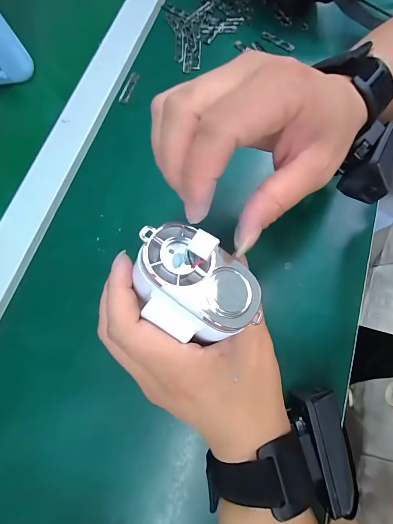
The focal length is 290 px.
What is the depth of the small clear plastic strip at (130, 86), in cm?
32.7
